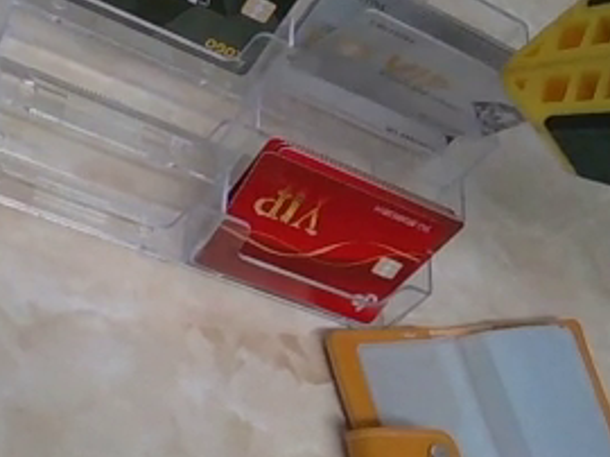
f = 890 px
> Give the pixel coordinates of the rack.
[62, 148]
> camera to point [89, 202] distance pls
0.333 m.
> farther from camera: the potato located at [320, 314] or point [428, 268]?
Not in this picture.
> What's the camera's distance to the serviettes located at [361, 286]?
Not in view.
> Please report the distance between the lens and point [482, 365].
0.405 m.
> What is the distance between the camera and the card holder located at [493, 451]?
0.383 m.
